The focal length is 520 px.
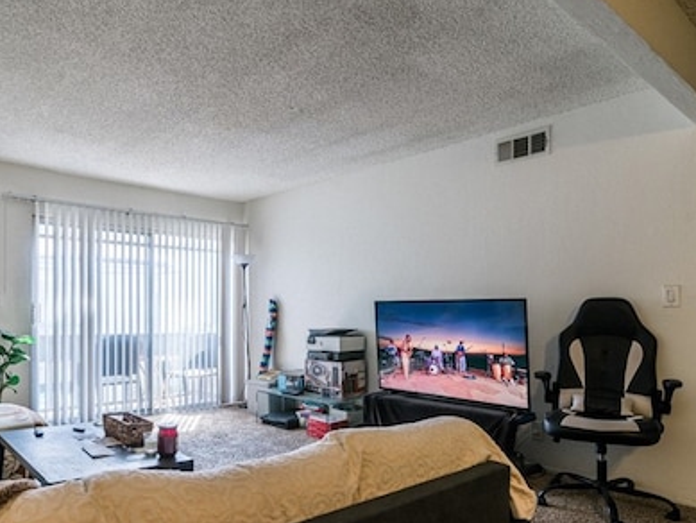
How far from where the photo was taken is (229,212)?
6082mm

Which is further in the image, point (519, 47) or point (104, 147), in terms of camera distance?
point (104, 147)

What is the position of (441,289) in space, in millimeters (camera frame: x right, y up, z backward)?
(721, -234, -4238)

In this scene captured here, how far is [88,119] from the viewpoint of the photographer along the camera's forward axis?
3441mm

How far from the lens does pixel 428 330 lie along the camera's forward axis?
154 inches

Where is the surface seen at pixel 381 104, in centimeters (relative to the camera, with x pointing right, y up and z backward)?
(20, 97, -341)

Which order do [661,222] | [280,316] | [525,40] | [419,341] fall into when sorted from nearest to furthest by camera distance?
[525,40] < [661,222] < [419,341] < [280,316]

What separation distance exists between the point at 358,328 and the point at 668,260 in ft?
8.11

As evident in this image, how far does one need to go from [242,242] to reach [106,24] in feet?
12.8

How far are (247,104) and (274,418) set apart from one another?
2901 millimetres

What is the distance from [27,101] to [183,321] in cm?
287

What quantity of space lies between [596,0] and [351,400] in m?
3.43

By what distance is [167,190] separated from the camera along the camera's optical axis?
5.51 m

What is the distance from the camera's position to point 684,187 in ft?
10.6

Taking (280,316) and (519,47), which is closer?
(519,47)

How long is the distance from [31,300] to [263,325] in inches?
94.1

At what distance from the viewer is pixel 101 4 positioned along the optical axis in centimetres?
220

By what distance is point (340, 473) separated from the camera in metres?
1.18

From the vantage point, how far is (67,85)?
116 inches

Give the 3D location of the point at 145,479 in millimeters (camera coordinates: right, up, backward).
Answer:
(-382, -410, -923)

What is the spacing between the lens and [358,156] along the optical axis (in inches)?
179

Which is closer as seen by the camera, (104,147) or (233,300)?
(104,147)

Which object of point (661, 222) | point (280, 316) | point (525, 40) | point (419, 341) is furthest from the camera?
point (280, 316)
